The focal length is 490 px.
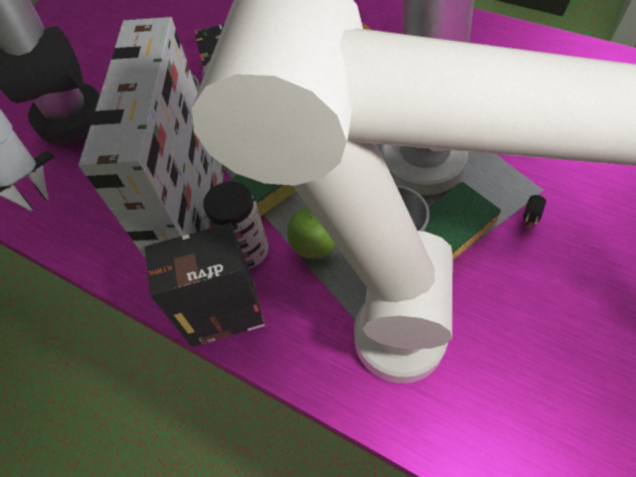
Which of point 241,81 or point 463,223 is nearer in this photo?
point 241,81

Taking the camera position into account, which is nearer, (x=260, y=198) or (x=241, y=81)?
(x=241, y=81)

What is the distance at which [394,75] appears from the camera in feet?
0.928

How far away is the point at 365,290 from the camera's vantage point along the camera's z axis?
0.685 meters

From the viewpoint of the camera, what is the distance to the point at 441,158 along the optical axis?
29.08 inches

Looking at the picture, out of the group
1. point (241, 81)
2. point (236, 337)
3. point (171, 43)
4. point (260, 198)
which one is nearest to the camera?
point (241, 81)

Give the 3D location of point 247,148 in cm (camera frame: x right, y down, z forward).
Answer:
(-4.1, -5.3, 29.2)

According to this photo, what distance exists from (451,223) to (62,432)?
1390 mm

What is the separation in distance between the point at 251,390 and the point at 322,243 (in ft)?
3.268

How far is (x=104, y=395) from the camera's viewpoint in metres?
1.549

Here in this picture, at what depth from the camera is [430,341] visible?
50.7cm

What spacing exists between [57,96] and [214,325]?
500mm

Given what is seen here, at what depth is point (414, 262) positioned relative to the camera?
438 mm

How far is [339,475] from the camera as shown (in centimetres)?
138.6

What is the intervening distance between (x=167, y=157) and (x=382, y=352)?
0.339m

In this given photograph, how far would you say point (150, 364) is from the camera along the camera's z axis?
1592 millimetres

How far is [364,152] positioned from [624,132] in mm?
167

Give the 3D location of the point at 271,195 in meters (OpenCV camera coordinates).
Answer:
(-0.070, -0.065, 0.745)

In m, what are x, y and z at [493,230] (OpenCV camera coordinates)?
(0.257, -0.012, 0.726)

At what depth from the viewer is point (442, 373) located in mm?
621

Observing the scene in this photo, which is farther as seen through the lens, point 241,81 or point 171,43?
point 171,43

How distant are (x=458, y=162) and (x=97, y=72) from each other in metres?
0.718

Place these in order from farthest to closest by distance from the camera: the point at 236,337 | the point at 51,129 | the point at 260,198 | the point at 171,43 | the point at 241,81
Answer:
1. the point at 51,129
2. the point at 260,198
3. the point at 236,337
4. the point at 171,43
5. the point at 241,81
